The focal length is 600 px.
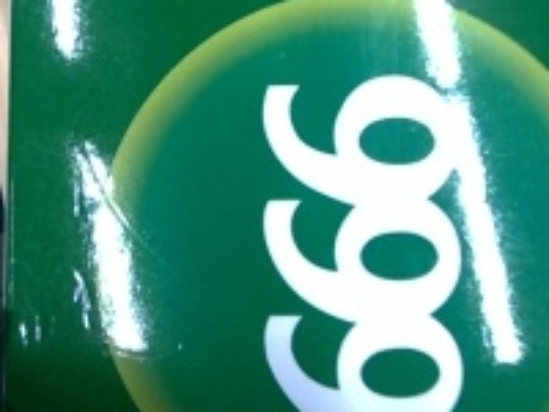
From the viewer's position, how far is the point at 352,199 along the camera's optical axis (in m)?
0.063

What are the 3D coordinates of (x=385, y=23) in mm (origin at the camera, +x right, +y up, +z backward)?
(12, 20, -63)

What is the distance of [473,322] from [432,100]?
0.078 feet

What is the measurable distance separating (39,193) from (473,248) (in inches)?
1.82

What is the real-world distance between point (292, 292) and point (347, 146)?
0.016 m

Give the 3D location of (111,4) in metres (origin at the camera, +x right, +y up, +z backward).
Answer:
(-0.018, 0.022, -0.063)

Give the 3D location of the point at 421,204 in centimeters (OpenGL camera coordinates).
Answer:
(1.5, 0.0, -6.3)

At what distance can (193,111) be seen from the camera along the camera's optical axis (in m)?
0.063

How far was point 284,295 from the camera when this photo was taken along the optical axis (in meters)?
0.063

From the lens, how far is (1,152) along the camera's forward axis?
0.266 m

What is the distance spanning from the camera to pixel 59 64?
63 millimetres

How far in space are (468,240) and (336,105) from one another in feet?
0.065

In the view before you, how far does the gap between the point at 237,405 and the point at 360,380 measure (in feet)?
0.043

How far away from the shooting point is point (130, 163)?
0.063 meters

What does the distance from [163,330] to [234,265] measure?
0.033 feet

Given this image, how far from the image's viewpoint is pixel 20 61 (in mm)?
63

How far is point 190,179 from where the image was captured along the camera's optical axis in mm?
63

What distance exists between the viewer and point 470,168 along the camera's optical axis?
63 mm
